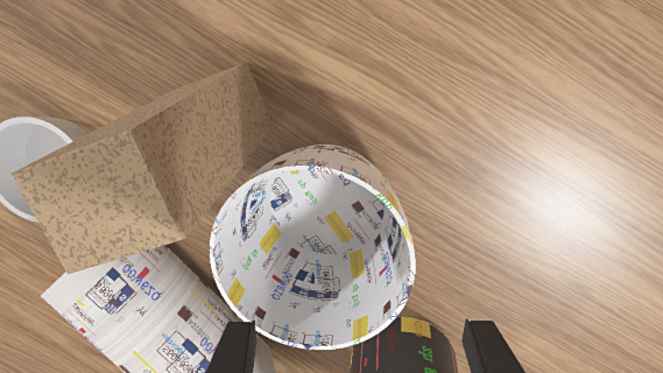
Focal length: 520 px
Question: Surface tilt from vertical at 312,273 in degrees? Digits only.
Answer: 14

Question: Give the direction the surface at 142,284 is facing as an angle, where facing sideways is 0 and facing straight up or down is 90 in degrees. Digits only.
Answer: 36

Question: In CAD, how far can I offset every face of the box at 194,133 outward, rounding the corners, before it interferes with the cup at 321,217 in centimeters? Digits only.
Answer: 0.6

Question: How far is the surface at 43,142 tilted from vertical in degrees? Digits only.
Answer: 90

